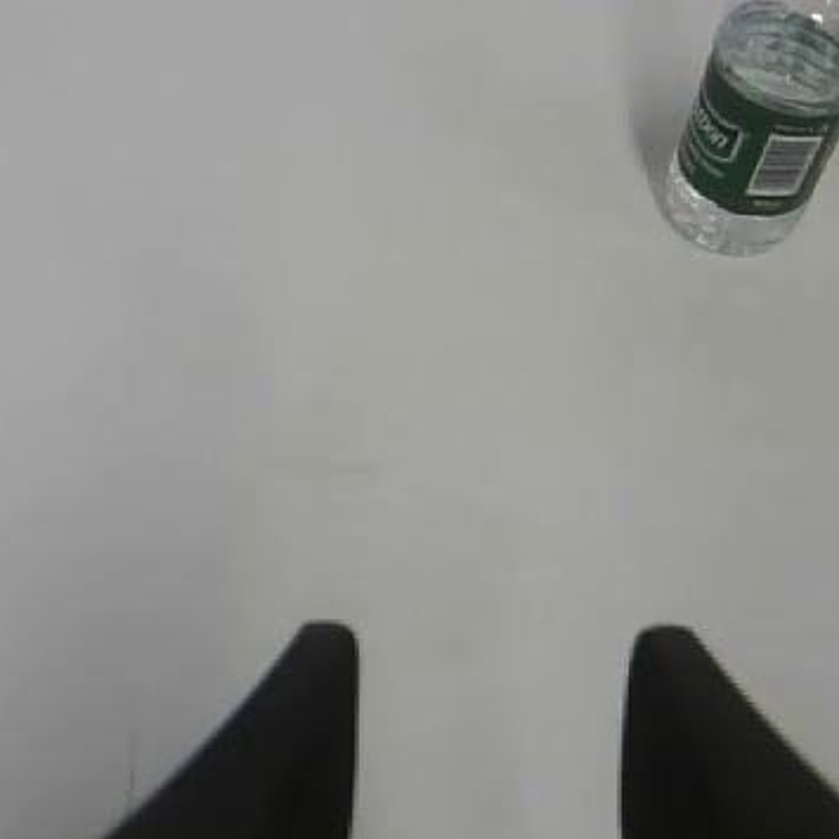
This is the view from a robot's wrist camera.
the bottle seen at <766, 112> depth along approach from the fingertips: 327 mm
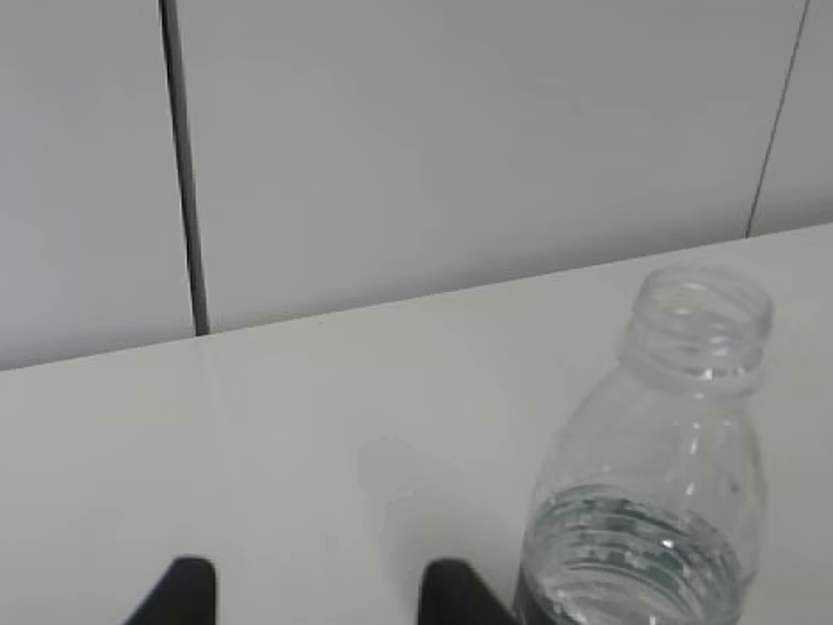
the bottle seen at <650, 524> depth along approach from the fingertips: 94 mm
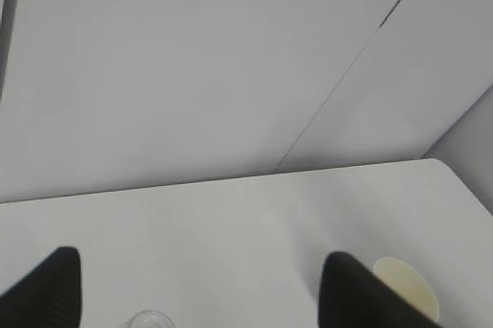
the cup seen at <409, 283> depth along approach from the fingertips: 312 mm
